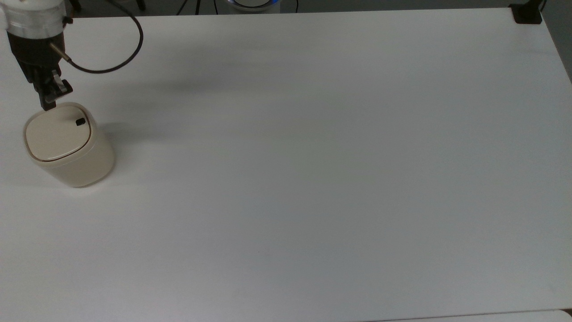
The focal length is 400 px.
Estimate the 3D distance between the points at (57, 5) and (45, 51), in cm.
7.8
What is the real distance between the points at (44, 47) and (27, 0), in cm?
8.3
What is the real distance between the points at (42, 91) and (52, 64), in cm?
8.0
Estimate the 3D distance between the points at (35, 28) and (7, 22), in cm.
3.4
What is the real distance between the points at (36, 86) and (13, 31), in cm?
14.3
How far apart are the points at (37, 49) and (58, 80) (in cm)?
6.2
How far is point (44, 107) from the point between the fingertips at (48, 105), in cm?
1.4
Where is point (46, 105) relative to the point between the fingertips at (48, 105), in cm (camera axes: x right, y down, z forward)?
0.4, 0.2, -1.4
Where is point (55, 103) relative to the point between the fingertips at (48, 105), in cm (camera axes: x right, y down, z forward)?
1.8, -0.2, -1.1
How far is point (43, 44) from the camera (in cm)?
58.8
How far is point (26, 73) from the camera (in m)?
0.680
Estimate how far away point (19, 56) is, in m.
0.597
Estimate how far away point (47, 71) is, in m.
0.626
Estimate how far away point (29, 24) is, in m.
0.549
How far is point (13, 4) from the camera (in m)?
0.524
